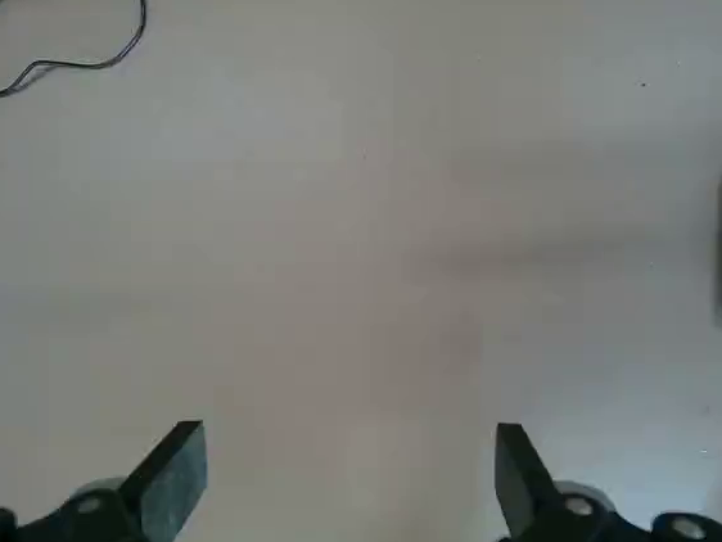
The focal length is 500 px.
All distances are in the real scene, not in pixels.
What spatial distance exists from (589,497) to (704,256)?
56.7 centimetres

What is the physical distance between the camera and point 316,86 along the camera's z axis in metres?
0.527

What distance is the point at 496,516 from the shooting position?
648 mm

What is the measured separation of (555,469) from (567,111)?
0.437m

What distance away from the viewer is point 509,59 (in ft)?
1.660

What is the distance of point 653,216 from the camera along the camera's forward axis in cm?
53.6

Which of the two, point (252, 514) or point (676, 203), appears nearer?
point (676, 203)

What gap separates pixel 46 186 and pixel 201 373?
0.277 metres

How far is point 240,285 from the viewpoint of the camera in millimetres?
590

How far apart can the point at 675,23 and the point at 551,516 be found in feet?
1.861

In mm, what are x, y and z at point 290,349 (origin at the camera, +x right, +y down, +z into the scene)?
(-84, 96, 606)

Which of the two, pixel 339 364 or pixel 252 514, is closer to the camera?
pixel 339 364

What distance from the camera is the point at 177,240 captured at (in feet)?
1.905

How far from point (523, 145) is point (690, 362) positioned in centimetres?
33.2

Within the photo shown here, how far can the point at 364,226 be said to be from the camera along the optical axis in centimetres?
56.2

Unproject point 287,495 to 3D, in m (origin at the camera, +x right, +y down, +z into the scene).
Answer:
(-0.097, 0.296, 0.660)

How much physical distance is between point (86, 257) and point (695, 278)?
0.705 meters

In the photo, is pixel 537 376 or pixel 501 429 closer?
pixel 501 429

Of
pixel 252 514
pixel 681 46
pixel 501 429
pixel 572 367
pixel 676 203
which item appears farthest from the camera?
pixel 252 514

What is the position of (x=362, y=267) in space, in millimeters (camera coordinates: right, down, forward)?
(3, -4, 574)

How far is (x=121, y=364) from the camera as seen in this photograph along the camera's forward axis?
0.627 metres

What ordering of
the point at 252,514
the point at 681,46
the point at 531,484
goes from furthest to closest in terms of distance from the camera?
the point at 252,514 > the point at 681,46 > the point at 531,484

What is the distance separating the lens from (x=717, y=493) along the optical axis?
617 millimetres
